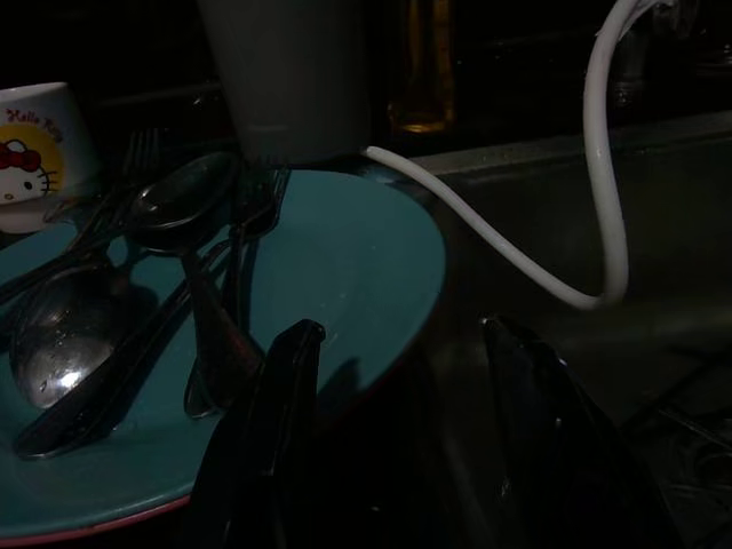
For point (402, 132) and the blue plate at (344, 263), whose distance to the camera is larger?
It's point (402, 132).
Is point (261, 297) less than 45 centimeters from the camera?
yes
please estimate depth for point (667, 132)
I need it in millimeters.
393 millimeters, roughly.
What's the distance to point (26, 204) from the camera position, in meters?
Roughly 0.305 meters from the viewpoint.
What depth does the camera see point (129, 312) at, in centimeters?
Estimated at 19.0 centimeters.
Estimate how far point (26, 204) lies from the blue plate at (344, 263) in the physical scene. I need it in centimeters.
approx 23.5 centimeters
